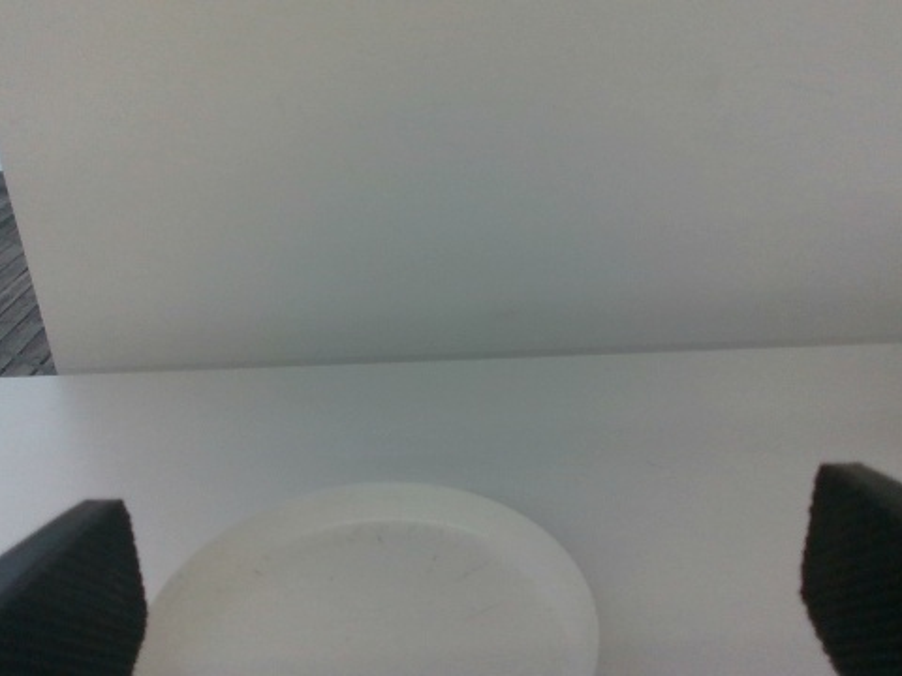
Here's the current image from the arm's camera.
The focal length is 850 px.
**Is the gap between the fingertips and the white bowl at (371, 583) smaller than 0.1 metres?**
No

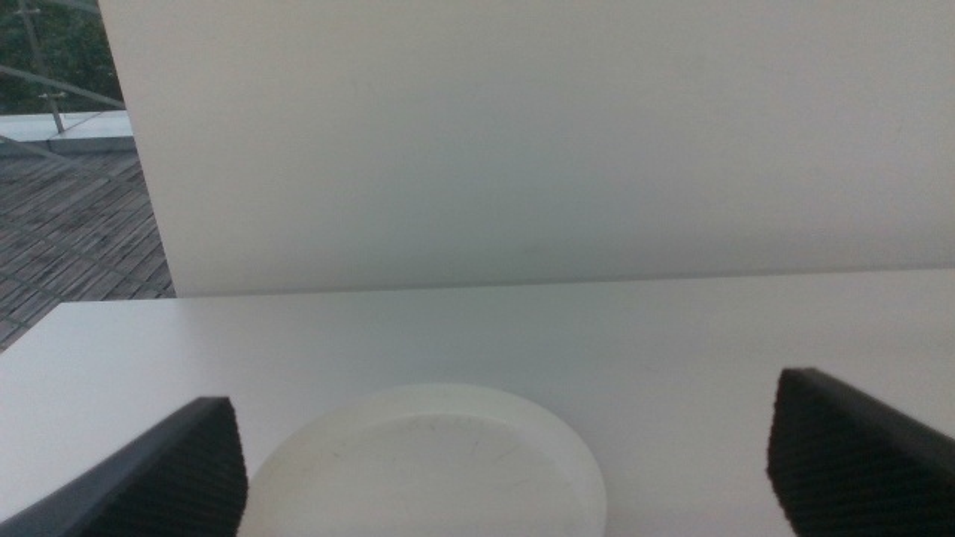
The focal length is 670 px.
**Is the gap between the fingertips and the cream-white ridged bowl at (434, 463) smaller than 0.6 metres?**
Yes

